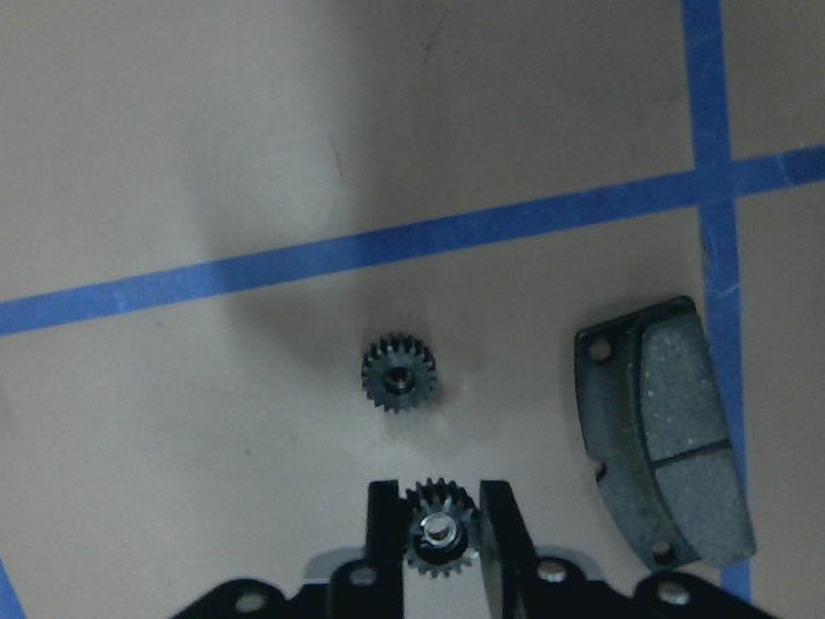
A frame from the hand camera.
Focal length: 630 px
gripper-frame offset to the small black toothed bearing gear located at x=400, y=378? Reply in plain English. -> It's 9 millimetres to the left, 30 millimetres up and 28 millimetres forward.
